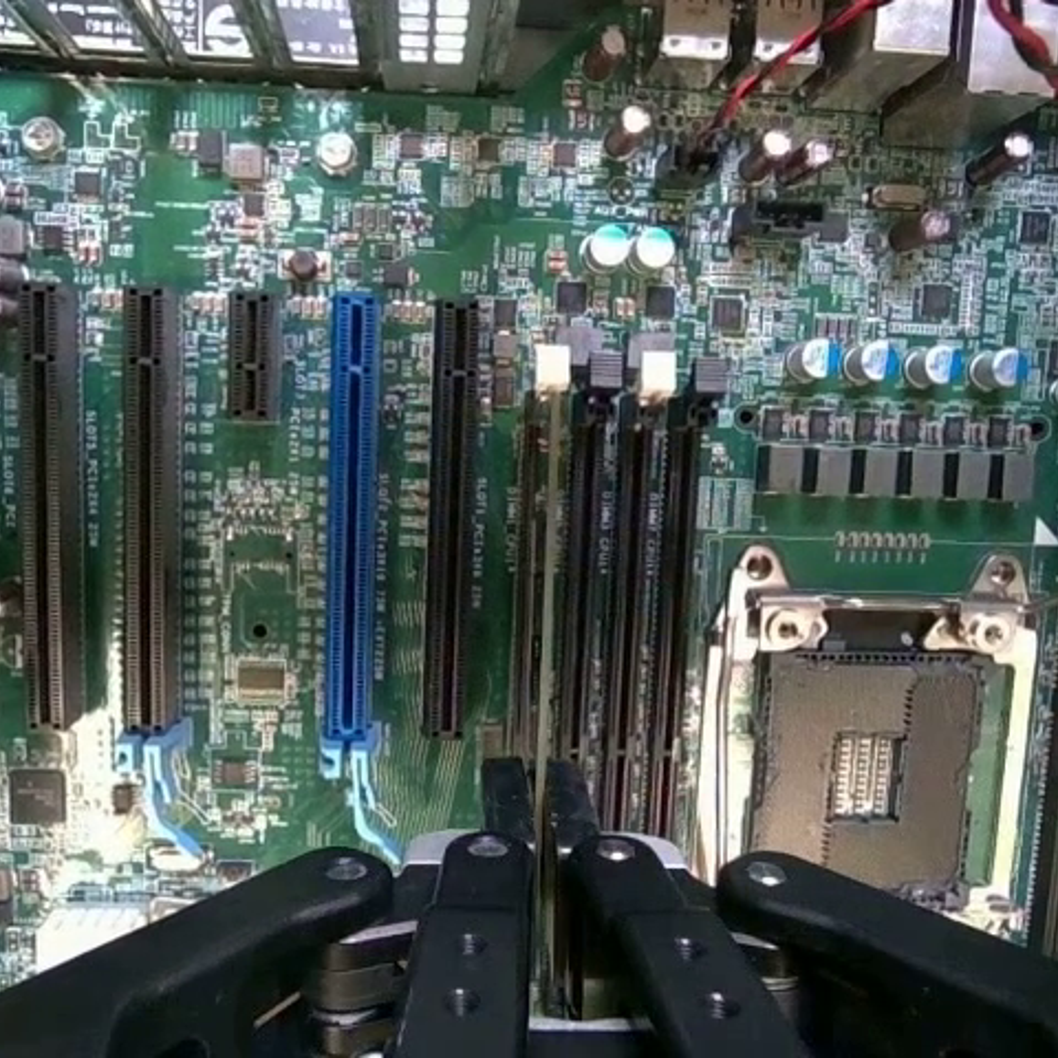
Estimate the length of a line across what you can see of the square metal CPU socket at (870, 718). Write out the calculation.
True size ≈ 7.2 cm
Opposite edges: (715, 707), (1023, 729)
Size in the image = √((1023 - 715)² + (729 - 707)²) = 309 px
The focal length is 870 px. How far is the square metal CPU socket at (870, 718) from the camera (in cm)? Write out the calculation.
Depth = focal length · true size / size in the image = 870 · 7.2 / 309 = 20.3 cm
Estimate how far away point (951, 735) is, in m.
0.193
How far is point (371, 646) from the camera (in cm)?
18.0
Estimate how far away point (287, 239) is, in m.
0.175
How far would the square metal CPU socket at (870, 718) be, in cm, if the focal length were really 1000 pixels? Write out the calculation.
Depth = focal length · true size / size in the image = 1000 · 7.2 / 309 = 23.3 cm
